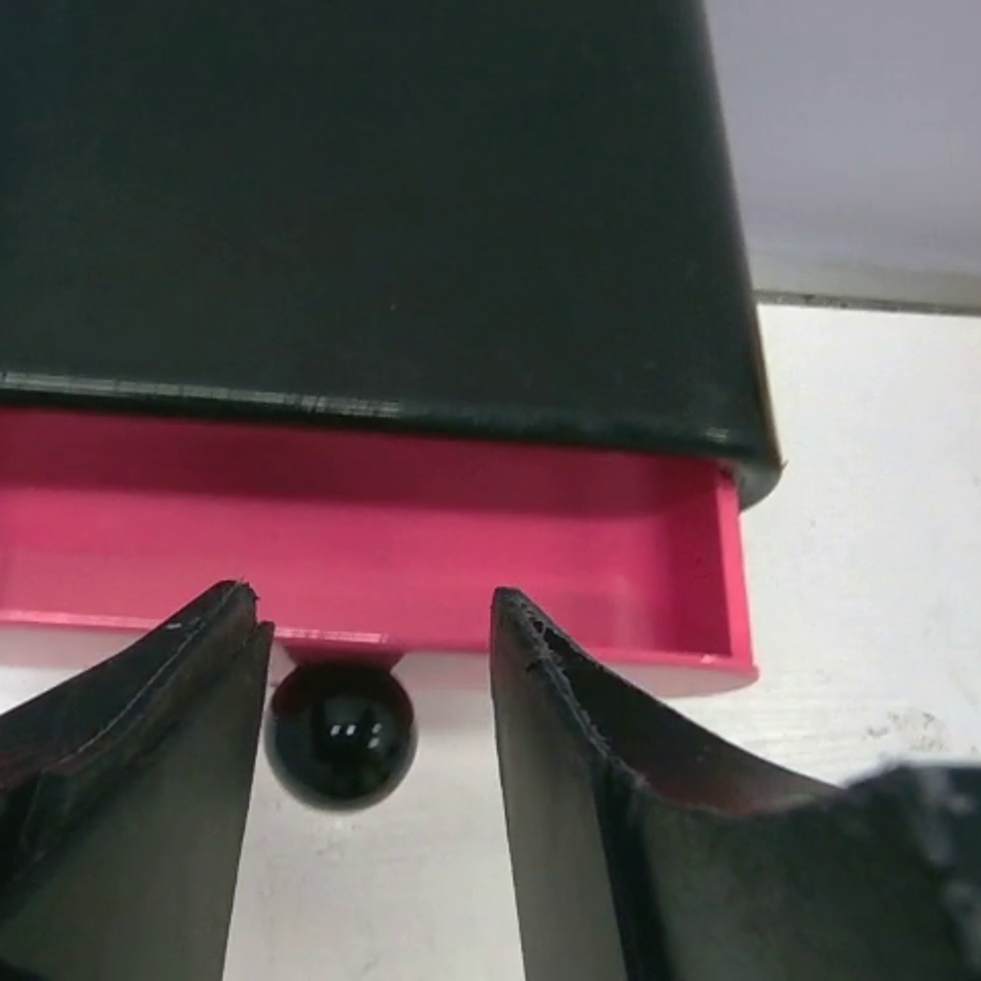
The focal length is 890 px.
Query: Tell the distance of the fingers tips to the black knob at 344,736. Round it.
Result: 3 centimetres.
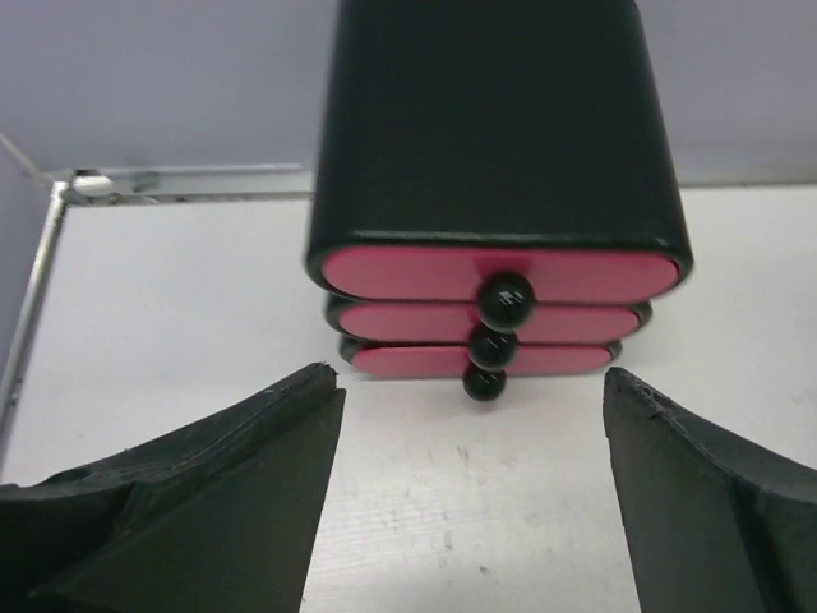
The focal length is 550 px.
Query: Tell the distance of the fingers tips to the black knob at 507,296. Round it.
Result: 12 centimetres.
